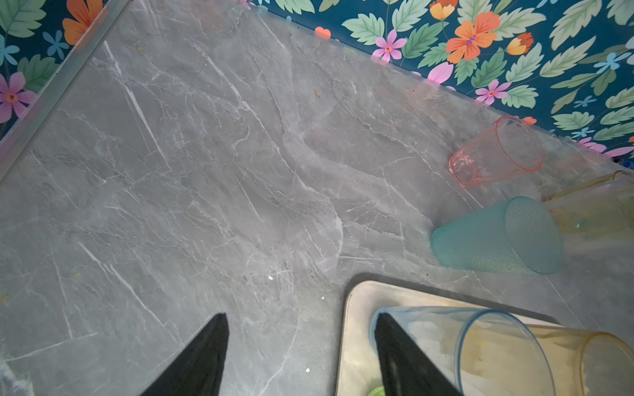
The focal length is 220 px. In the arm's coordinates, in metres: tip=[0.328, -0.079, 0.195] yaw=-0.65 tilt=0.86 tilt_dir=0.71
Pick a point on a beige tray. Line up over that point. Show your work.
Beige tray: pixel (373, 294)
Spot straight below the gripper: (264, 305)
Error right in the picture: about 0.140 m
Error up in the picture: about 0.009 m
Picture right, in the arm's axes = (cos(yaw), sin(yaw)) = (cos(-0.65), sin(-0.65)) = (0.796, -0.605)
Picture up, in the arm's axes = (-sin(yaw), cos(yaw)) = (0.605, 0.796)
Move = error right * picture right + error up * picture up = 0.140 * (0.796, -0.605) + 0.009 * (0.605, 0.796) = (0.117, -0.078) m
New position = tip + move = (0.328, -0.079) + (0.117, -0.078) = (0.445, -0.157) m
Length of the move = sqrt(0.117^2 + (-0.078)^2) = 0.141 m
Lined up to begin with (within 0.02 m)? 0.141 >= 0.02, so no
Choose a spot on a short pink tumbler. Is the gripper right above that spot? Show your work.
Short pink tumbler: pixel (480, 157)
Spot straight below the gripper: (264, 305)
Error right in the picture: about 0.304 m
Error up in the picture: about 0.186 m
Picture right, in the arm's axes = (cos(yaw), sin(yaw)) = (cos(-0.65), sin(-0.65)) = (0.796, -0.605)
Picture up, in the arm's axes = (-sin(yaw), cos(yaw)) = (0.605, 0.796)
Move = error right * picture right + error up * picture up = 0.304 * (0.796, -0.605) + 0.186 * (0.605, 0.796) = (0.355, -0.036) m
New position = tip + move = (0.328, -0.079) + (0.355, -0.036) = (0.683, -0.115) m
Length of the move = sqrt(0.355^2 + (-0.036)^2) = 0.357 m
Lined up (within 0.02 m)? 0.357 >= 0.02, so no
